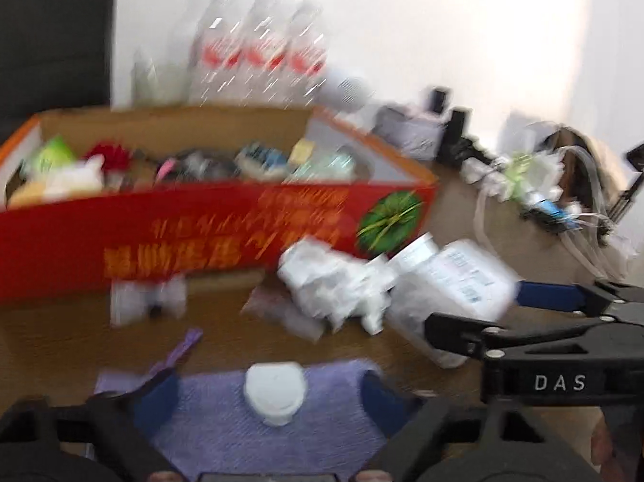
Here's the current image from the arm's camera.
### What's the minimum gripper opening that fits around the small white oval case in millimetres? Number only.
28

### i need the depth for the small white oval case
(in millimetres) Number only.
155

